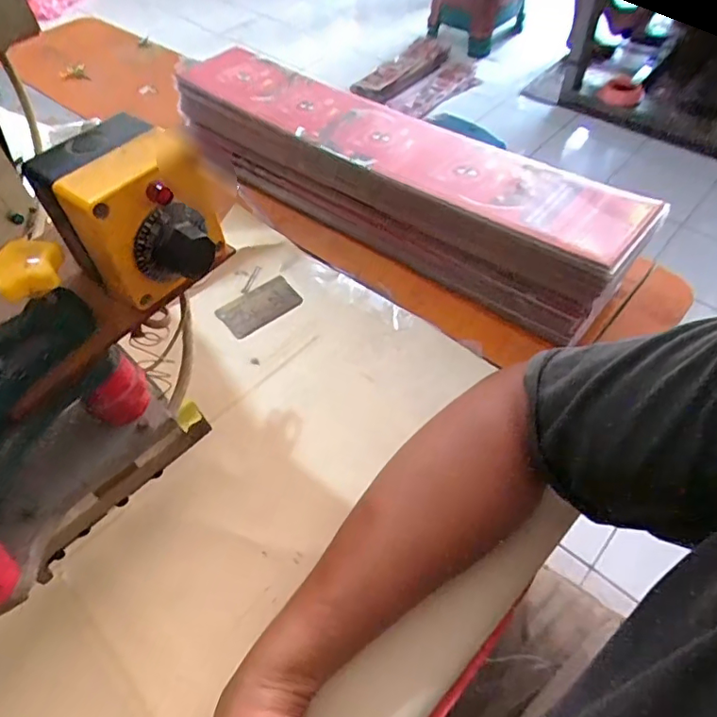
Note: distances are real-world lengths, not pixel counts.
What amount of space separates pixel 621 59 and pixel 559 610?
102.97 inches

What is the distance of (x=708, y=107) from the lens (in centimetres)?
199.3

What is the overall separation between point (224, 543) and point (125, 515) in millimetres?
83

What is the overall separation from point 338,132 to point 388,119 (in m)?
0.06

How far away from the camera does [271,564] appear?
40.6cm

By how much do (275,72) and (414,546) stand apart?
0.56m

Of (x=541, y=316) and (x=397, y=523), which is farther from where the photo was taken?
(x=541, y=316)

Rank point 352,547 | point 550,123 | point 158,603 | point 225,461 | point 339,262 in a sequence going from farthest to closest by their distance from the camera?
point 550,123 → point 339,262 → point 225,461 → point 158,603 → point 352,547

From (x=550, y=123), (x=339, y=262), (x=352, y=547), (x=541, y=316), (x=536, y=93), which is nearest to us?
(x=352, y=547)

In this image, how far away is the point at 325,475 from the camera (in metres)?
0.45

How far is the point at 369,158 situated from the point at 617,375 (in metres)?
0.34

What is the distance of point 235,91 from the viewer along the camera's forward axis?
2.058 ft

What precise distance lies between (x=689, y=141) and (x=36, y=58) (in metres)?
2.20

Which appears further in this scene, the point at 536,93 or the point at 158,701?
the point at 536,93

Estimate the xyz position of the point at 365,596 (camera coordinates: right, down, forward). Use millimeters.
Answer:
(4, 150, 342)

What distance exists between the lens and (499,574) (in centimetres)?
38.5

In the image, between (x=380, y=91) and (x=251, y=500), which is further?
(x=380, y=91)

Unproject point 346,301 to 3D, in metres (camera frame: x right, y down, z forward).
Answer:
(-0.012, -0.058, 0.551)

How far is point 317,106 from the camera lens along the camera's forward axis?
615 millimetres

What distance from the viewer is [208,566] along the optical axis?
1.328 feet

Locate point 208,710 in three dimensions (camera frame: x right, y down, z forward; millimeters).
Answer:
(-98, 231, 356)

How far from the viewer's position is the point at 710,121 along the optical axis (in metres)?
2.03

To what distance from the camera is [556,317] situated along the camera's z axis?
0.49 metres
